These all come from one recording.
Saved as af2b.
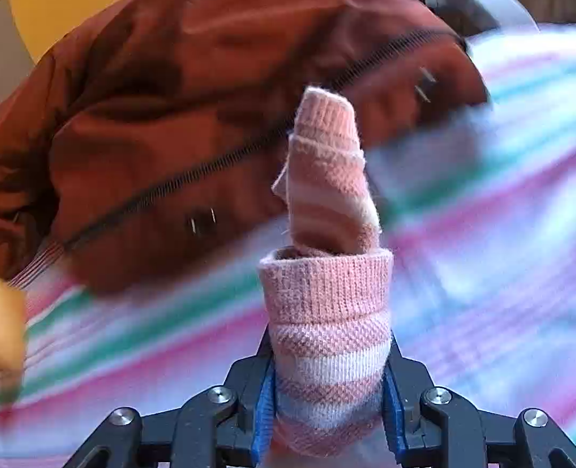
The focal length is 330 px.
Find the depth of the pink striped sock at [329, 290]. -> 82 mm
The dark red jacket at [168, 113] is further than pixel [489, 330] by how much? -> 48 mm
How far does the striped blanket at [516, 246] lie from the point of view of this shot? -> 117 mm
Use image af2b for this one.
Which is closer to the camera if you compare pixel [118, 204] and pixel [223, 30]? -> Pixel [223, 30]
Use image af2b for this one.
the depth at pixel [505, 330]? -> 104 mm
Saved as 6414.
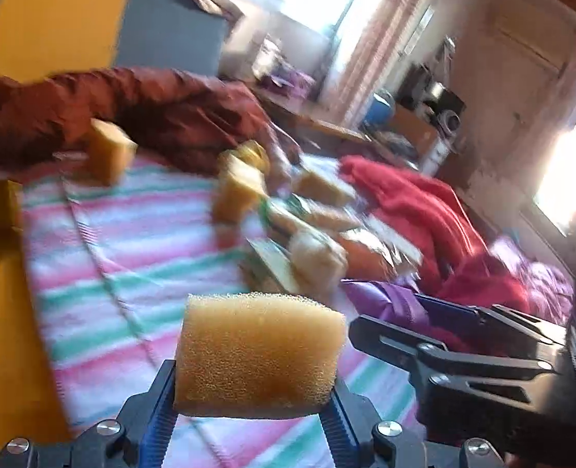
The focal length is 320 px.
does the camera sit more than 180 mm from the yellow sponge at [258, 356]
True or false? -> False
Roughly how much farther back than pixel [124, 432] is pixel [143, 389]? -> 106 mm
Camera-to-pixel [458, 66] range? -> 2375 mm
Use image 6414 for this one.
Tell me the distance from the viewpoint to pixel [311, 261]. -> 281 mm
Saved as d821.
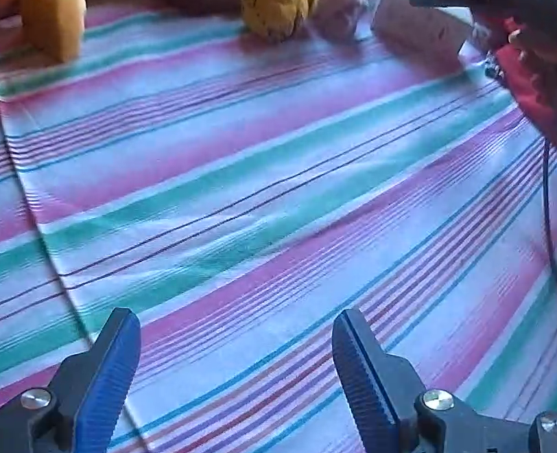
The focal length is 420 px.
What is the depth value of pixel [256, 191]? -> 227 mm
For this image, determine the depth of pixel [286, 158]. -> 247 mm
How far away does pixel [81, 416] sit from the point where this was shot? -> 70 mm
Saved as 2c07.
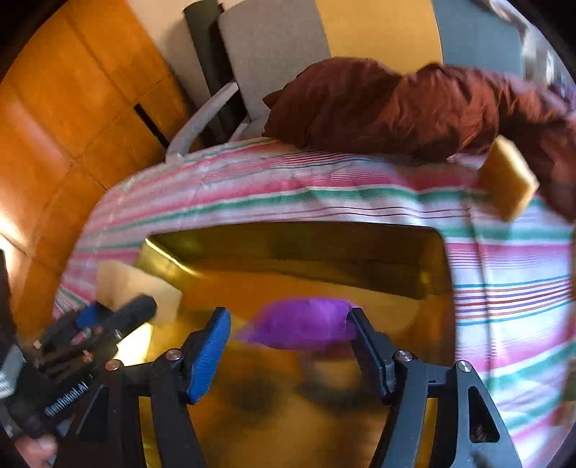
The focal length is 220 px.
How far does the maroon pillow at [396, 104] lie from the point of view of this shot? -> 148 mm
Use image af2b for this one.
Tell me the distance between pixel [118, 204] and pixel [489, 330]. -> 188 mm
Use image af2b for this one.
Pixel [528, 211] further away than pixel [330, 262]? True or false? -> True
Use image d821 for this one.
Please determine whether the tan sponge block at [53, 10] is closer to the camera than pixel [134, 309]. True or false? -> False
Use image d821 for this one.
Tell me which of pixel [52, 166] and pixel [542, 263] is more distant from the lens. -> Pixel [542, 263]
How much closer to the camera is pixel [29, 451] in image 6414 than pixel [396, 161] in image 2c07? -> 166 mm
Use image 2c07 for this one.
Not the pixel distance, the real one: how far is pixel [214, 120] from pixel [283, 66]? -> 440 mm
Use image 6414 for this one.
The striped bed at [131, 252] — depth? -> 258 mm
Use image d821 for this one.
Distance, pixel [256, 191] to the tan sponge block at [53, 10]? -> 184 mm
